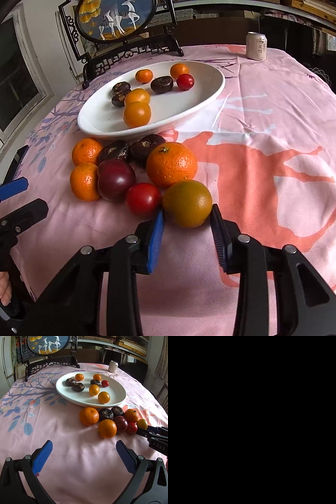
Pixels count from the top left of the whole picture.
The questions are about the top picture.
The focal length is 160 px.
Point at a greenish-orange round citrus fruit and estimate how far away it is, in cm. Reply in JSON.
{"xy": [187, 203], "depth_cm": 10.4}
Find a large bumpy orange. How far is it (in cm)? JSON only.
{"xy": [172, 165], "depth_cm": 12.4}
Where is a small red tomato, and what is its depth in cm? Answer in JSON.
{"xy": [143, 198], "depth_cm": 11.8}
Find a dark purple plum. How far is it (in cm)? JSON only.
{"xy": [116, 180], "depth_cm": 12.7}
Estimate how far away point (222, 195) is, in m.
0.136
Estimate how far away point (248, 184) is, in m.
0.137
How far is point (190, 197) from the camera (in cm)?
10.6
